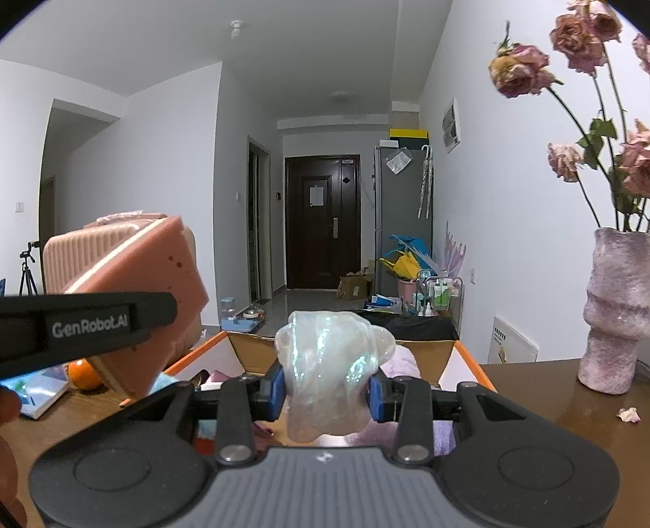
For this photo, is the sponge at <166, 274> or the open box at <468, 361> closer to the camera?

the sponge

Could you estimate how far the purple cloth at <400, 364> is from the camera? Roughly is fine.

0.2 m

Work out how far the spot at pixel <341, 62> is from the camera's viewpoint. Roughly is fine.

2.4 m

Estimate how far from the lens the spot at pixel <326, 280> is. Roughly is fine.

4.8 m

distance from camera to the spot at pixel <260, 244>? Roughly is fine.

3.8 m

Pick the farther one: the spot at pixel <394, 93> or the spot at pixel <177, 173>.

the spot at pixel <394, 93>

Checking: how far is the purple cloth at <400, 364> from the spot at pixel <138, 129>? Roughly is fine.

3.5 m

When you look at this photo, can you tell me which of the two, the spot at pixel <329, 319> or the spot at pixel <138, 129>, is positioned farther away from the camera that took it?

the spot at pixel <138, 129>

